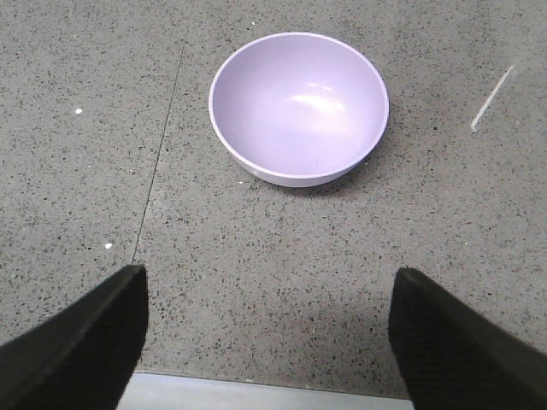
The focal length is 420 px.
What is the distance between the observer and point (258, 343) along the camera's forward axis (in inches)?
11.63

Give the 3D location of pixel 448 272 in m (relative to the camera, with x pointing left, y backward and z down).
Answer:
(-0.130, -0.317, 0.061)

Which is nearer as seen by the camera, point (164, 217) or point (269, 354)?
point (269, 354)

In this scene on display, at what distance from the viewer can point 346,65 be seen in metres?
0.341

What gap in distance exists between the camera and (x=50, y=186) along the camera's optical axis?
34.6 cm

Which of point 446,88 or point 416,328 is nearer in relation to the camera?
point 416,328

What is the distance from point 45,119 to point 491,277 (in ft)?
1.266

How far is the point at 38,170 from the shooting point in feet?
1.157

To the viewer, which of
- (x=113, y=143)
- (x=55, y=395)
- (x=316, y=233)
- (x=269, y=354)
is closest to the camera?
(x=55, y=395)

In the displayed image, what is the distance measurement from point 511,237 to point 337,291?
0.143m

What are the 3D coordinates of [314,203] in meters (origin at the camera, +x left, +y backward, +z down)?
(-0.033, -0.339, 0.010)

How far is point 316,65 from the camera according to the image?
35.2 cm

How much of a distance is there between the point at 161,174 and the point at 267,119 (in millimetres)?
100

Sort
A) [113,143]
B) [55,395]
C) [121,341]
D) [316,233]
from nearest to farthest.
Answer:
[55,395] < [121,341] < [316,233] < [113,143]

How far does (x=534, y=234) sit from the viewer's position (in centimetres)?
33.0

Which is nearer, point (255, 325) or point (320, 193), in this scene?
point (255, 325)

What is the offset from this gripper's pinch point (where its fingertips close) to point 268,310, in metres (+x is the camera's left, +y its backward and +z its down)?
(0.003, -0.184, 0.056)

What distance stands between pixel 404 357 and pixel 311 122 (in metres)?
0.269

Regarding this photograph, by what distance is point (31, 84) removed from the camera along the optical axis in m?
0.391

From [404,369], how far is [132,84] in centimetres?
35.4

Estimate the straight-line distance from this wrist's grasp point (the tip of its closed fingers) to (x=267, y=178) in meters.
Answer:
0.183

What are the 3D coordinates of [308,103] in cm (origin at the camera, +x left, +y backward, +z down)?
(-3.0, -36.4, -7.5)

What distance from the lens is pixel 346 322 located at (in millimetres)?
302

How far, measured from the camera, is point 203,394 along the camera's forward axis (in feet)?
0.915

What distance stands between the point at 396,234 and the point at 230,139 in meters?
0.147

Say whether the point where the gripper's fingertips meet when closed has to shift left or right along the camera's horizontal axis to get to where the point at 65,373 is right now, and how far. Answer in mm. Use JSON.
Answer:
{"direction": "left", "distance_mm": 35}

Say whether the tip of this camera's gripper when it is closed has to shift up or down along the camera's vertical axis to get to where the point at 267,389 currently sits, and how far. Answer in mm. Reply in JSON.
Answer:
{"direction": "down", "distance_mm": 101}
